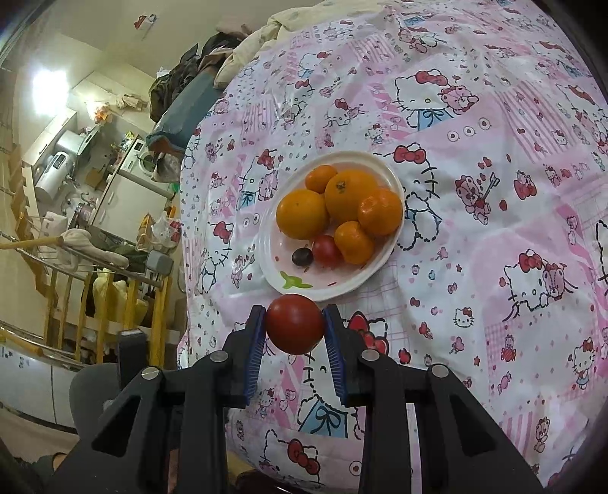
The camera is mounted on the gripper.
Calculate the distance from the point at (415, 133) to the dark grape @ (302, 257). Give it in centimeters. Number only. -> 21
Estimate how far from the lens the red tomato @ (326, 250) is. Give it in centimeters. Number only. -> 25
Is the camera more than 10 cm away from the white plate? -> Yes.
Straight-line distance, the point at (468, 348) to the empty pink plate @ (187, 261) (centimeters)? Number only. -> Not in this picture.
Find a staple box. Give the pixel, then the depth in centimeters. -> Not visible.
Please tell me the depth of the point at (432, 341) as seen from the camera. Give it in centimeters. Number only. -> 15
